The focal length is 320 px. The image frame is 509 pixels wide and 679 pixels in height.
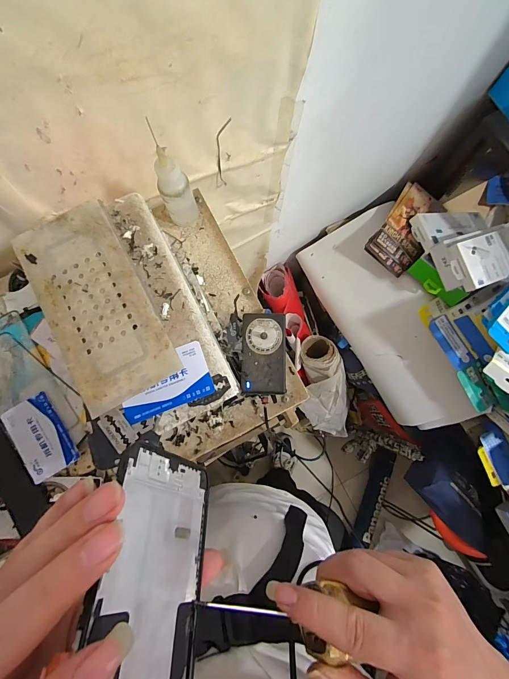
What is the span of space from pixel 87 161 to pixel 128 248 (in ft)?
0.50

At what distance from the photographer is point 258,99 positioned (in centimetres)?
40.8

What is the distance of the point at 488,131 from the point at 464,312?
0.36 meters

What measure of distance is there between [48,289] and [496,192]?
3.643 ft

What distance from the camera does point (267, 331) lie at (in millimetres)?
351

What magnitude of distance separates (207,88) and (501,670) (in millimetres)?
570

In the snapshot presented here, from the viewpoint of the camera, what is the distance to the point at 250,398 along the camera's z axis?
1.210ft

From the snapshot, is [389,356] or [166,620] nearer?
[166,620]

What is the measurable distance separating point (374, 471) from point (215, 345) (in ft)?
4.10

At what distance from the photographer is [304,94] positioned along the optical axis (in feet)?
1.45

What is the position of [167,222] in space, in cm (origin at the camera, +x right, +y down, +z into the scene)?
(-11.2, -15.1, 40.6)

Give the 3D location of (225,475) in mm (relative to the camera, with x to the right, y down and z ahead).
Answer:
(-120, 558, 1293)

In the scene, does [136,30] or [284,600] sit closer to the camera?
[284,600]

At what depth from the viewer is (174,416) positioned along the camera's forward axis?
0.29 m

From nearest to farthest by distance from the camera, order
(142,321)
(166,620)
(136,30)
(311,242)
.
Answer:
(166,620)
(142,321)
(136,30)
(311,242)

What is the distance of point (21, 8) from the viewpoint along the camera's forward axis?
0.24m

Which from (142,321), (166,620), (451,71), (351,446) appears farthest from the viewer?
(351,446)

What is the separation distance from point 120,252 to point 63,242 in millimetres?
49

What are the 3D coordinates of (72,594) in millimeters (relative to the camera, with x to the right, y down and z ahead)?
(-68, 95, 117)

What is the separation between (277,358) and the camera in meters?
0.34

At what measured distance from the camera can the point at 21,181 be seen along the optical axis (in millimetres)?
361

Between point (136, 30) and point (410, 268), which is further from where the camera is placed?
point (410, 268)

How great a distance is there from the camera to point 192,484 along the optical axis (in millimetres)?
198
